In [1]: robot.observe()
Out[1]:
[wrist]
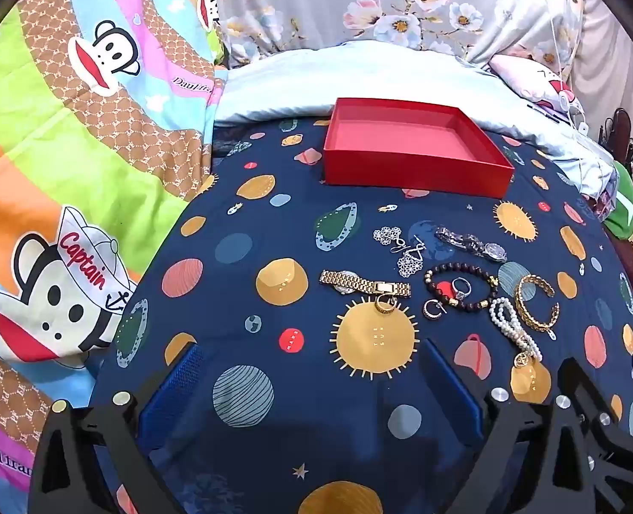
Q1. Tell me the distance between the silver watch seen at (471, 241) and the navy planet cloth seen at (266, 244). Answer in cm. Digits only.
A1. 20.7

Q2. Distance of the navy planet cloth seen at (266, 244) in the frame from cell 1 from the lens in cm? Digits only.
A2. 25.8

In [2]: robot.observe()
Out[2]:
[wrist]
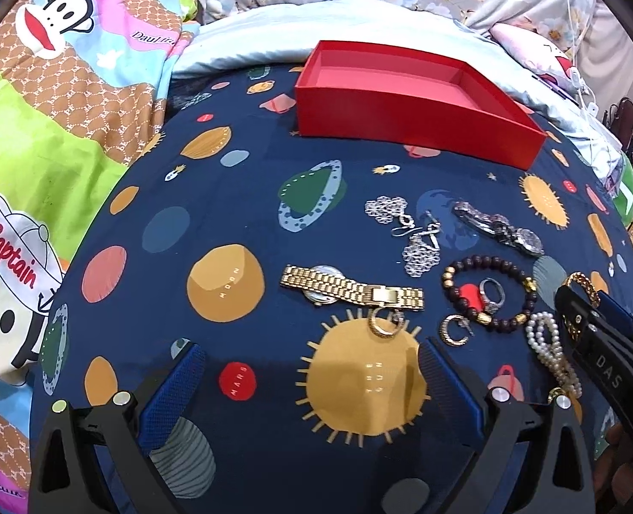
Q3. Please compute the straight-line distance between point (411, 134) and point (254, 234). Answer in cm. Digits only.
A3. 15.6

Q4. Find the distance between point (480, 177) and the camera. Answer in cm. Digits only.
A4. 18.9

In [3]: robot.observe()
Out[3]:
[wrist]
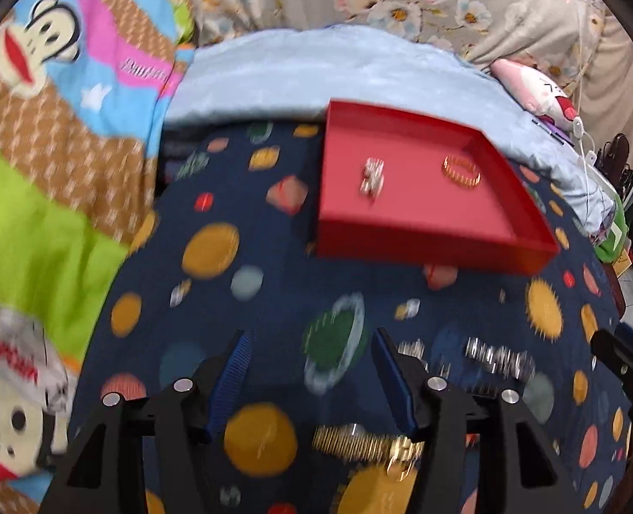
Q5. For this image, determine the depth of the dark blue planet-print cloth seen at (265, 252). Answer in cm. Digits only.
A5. 21.5

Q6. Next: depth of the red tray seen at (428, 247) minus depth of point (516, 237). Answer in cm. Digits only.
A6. -5.4

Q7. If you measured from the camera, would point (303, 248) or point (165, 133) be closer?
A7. point (303, 248)

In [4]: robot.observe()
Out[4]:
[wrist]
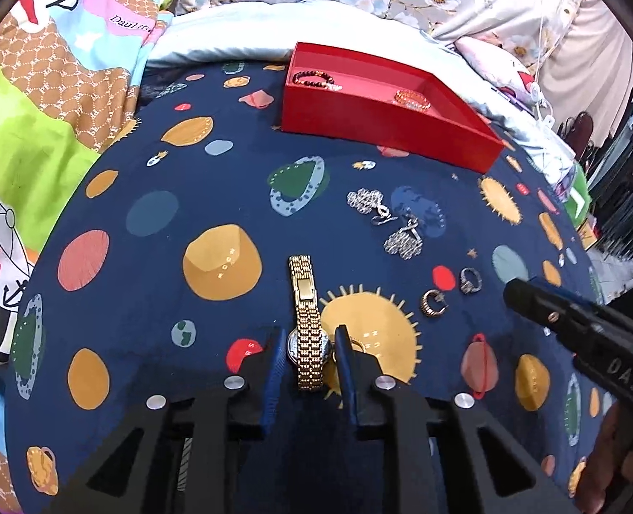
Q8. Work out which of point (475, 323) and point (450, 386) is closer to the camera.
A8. point (450, 386)

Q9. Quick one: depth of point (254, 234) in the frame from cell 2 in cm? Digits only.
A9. 15.9

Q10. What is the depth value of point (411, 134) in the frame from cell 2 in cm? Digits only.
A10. 19.7

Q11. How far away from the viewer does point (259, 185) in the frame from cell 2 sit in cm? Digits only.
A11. 18.3

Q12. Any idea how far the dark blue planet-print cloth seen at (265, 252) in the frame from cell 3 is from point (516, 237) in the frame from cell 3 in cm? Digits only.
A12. 28.2

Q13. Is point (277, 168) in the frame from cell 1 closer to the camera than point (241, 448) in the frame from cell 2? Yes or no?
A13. No.

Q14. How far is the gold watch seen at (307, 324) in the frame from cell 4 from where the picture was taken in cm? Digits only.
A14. 12.7

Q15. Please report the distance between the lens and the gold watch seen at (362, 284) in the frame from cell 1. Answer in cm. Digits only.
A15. 21.7

